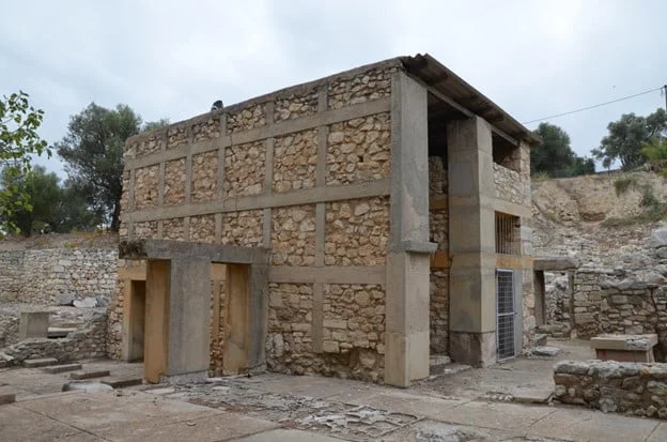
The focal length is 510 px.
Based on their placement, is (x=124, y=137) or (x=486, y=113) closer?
(x=486, y=113)

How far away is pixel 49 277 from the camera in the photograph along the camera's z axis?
64.2 feet

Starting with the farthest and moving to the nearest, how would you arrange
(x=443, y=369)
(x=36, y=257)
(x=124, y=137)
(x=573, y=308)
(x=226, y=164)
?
(x=124, y=137), (x=36, y=257), (x=573, y=308), (x=226, y=164), (x=443, y=369)

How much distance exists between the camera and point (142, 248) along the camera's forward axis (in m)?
7.27

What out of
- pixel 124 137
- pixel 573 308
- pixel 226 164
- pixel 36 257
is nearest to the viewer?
pixel 226 164

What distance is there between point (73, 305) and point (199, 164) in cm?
1034

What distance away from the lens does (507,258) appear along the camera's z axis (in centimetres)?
1076

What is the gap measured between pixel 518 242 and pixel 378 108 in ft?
16.9

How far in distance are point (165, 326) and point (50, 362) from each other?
5390mm

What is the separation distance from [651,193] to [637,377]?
76.1ft

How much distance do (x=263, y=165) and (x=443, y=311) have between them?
4.49 m

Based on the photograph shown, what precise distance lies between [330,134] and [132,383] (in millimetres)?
5286

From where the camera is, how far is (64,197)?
26.5 metres

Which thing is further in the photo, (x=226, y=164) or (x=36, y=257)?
(x=36, y=257)

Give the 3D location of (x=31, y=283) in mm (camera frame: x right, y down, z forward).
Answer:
(-11976, 2459, 20328)

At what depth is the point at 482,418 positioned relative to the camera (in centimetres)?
581

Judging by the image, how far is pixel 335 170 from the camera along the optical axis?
28.7 ft

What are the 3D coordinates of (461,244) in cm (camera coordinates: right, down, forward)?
(246, 45, 988)

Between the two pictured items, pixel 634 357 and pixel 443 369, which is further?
pixel 443 369

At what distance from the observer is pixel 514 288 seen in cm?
1098

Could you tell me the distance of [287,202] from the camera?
934 centimetres

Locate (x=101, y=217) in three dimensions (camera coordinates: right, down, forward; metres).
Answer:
(-12.38, -0.17, 27.30)

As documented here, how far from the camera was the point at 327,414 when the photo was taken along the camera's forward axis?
6020 millimetres
